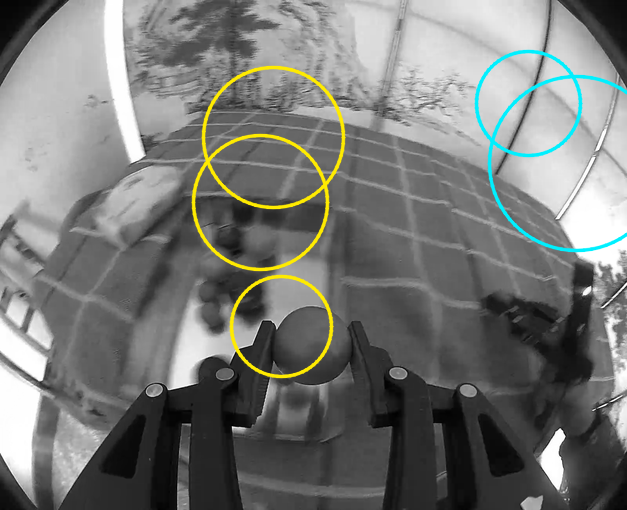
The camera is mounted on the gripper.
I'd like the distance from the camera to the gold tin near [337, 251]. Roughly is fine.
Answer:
25 centimetres
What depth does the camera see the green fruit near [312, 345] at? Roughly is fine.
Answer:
10 centimetres
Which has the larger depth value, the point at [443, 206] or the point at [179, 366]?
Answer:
the point at [443, 206]
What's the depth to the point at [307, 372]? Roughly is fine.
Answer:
10 centimetres
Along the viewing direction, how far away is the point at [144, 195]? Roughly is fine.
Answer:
26 centimetres
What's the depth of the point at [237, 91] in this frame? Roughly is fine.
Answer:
63 centimetres
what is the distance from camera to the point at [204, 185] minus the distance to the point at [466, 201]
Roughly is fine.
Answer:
-7 centimetres
